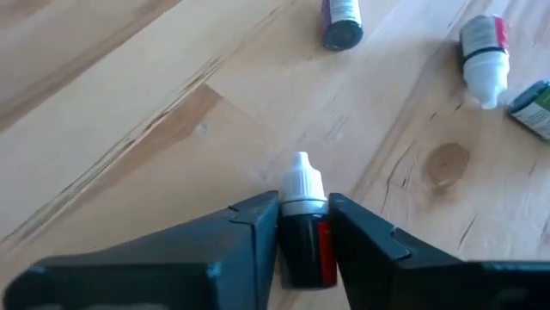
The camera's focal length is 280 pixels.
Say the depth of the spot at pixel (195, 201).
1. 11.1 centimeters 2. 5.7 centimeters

1.

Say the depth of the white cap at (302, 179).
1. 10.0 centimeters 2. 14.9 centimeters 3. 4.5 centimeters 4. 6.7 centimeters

1.

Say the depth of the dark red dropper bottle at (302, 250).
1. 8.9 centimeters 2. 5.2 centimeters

1.

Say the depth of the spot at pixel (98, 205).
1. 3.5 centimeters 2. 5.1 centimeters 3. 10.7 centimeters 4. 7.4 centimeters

3.

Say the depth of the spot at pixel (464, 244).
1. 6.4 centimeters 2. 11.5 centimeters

2.

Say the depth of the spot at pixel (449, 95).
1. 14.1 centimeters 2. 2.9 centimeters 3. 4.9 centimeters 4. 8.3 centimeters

1.

